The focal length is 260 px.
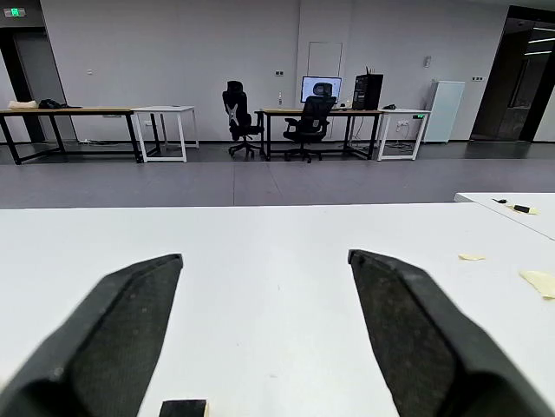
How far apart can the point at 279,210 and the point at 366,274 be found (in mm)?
286

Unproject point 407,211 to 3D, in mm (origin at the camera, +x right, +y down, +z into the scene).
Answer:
(197, -27, 388)

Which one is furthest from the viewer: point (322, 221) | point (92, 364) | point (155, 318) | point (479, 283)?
point (322, 221)

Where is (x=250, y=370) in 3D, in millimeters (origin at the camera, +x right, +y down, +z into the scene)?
(-15, 87, 164)

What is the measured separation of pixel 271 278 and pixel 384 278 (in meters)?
0.172

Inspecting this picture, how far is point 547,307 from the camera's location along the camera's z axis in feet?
0.697

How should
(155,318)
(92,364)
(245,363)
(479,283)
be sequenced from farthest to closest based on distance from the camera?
(479,283) > (245,363) > (155,318) > (92,364)

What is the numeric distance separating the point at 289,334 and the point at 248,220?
0.601ft

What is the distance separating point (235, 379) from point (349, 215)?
262 millimetres

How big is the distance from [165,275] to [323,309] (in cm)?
14.9

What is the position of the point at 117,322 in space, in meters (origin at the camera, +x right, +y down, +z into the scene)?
(-0.036, 0.022, 0.061)

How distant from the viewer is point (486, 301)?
0.720 feet

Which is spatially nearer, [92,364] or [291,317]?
[92,364]

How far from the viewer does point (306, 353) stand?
17.4 cm

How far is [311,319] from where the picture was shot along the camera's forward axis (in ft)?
0.653

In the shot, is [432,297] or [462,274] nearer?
[432,297]

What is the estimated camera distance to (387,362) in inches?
2.91

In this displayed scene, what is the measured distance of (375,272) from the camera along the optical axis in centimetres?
8.1

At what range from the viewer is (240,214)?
1.176 ft

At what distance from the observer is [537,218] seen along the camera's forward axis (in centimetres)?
37.8

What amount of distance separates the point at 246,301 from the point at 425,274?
0.167m

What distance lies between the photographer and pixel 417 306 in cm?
6.0
